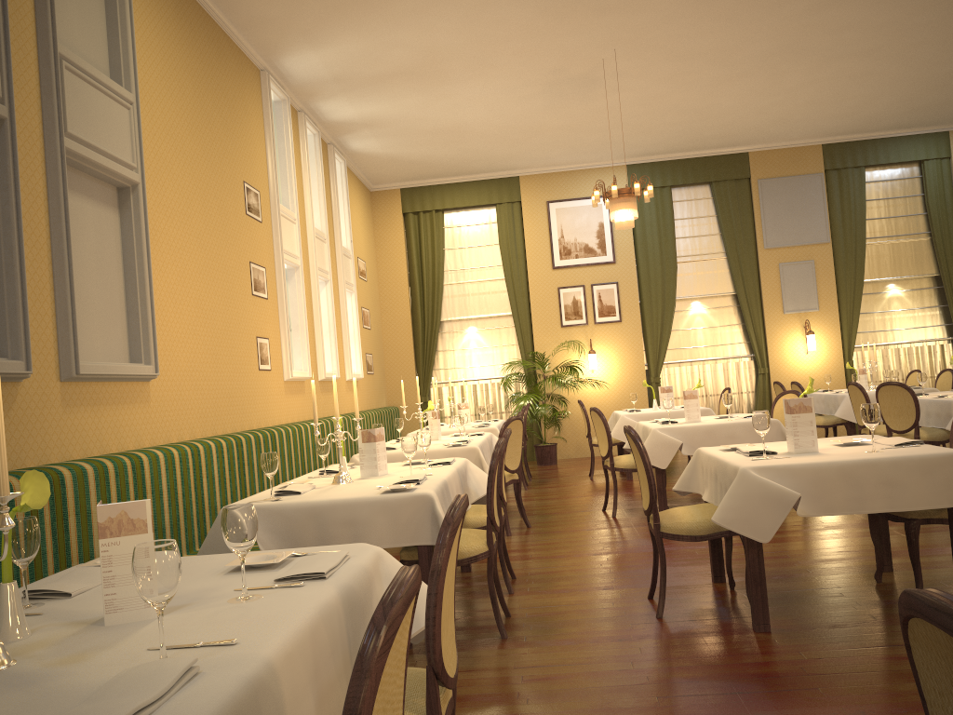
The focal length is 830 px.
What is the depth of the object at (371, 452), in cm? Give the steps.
Edge pixels: (371, 429), (374, 476)
True span ≈ 27.9 cm
Span in the image = √((374 − 371)² + (476 − 429)²) = 47 px
Distance = focal length × true span / span in the image = 830 × 27.9 / 47 = 492.7 cm
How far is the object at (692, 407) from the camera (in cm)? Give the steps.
Edge pixels: (690, 389), (693, 422)
True span ≈ 28.6 cm
Span in the image = √((693 − 690)² + (422 − 389)²) = 33 px
Distance = focal length × true span / span in the image = 830 × 28.6 / 33 = 719.3 cm
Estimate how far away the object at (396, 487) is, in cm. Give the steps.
Edge pixels: (380, 489), (419, 484)
True span ≈ 19.2 cm
Span in the image = √((419 − 380)² + (489 − 484)²) = 39 px
Distance = focal length × true span / span in the image = 830 × 19.2 / 39 = 408.6 cm
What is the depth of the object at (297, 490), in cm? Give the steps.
Edge pixels: (274, 490), (315, 487)
True span ≈ 21.4 cm
Span in the image = √((315 − 274)² + (490 − 487)²) = 41 px
Distance = focal length × true span / span in the image = 830 × 21.4 / 41 = 433.2 cm
